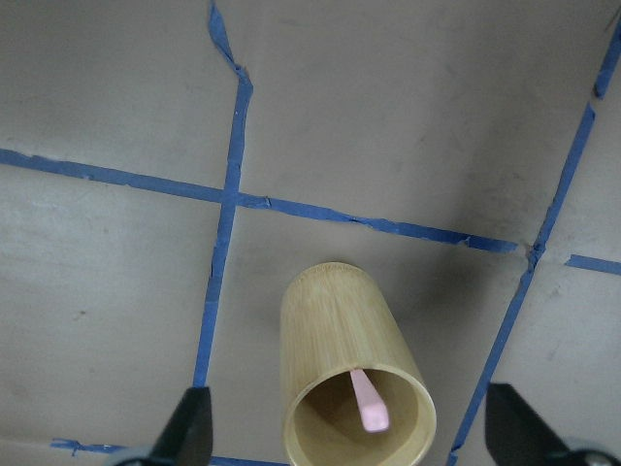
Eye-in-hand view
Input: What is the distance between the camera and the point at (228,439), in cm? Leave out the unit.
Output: 38.4
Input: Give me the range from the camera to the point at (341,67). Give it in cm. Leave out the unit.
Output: 29.0
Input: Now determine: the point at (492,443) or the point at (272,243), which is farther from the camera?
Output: point at (272,243)
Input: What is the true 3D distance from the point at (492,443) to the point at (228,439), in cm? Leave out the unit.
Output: 29.9
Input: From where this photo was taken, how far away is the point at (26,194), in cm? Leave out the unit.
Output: 30.3
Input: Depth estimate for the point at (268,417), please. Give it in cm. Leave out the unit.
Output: 38.0
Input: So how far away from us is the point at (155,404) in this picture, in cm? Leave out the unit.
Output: 36.7
